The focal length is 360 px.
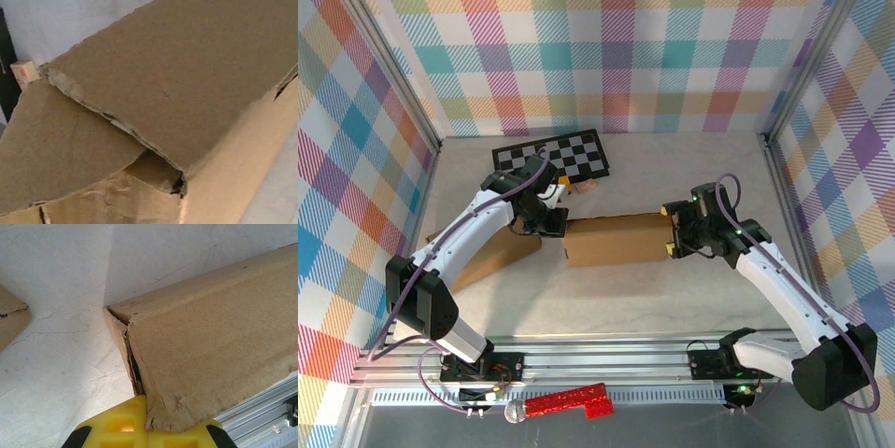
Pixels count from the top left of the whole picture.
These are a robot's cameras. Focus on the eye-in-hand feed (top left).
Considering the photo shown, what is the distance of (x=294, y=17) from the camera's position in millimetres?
145

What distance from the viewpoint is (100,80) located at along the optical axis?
0.341 ft

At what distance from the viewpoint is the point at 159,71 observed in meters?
0.110

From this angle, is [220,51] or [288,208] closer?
[220,51]

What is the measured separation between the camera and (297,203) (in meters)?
0.281

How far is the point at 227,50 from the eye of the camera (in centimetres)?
12.3

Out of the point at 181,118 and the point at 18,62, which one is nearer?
the point at 181,118

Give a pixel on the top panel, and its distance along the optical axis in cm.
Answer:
[209, 65], 11.5 cm

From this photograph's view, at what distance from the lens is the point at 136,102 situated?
0.325 ft

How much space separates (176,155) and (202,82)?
0.101ft

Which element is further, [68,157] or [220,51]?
[220,51]

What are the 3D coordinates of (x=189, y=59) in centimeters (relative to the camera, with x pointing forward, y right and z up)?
(11.7, 1.3, 1.6)

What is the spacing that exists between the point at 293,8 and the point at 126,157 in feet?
0.332

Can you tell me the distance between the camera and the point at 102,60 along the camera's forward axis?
0.364 feet

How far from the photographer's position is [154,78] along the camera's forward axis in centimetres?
10.8

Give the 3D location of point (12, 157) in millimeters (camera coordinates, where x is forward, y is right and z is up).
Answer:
(93, -36, -12)

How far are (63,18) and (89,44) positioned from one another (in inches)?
9.56

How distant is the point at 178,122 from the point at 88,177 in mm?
27
